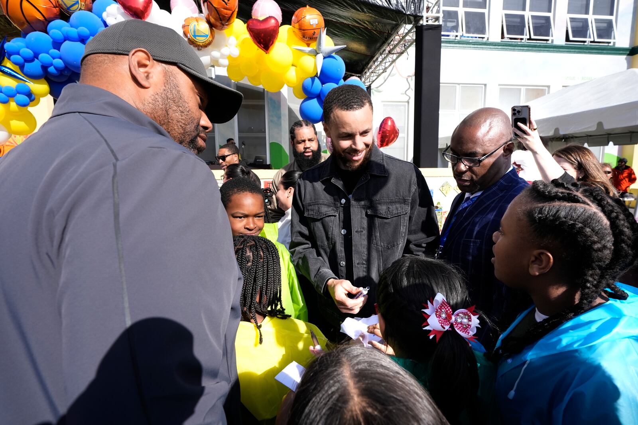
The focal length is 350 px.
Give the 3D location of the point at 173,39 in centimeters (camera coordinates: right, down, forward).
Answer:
(-44, -52, 104)

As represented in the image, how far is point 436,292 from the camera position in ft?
4.18

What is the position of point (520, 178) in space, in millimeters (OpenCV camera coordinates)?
(1024, -174, 1758)

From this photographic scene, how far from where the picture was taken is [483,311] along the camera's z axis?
168 centimetres

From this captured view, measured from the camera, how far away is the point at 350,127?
6.36 ft

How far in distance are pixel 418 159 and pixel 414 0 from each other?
8.20 ft

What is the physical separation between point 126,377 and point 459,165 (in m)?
1.69

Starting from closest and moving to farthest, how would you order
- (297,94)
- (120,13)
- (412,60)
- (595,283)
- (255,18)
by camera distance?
1. (595,283)
2. (120,13)
3. (255,18)
4. (297,94)
5. (412,60)

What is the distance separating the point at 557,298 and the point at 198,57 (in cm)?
143

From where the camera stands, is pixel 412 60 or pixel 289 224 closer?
pixel 289 224

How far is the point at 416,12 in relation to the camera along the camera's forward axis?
216 inches

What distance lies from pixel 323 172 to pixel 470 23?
1204 cm

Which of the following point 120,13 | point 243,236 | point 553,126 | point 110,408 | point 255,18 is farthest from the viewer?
point 553,126

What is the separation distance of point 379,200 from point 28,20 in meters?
4.52

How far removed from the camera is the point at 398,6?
213 inches

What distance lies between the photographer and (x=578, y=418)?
0.95 meters

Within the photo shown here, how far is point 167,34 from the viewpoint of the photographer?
3.40ft

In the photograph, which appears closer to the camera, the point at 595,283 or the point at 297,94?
the point at 595,283

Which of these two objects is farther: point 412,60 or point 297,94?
point 412,60

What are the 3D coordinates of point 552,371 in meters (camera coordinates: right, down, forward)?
(0.71, 0.48, 1.05)

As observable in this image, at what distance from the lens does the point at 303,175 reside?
2258mm

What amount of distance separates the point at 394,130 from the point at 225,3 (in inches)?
181

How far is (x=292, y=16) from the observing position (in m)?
6.91
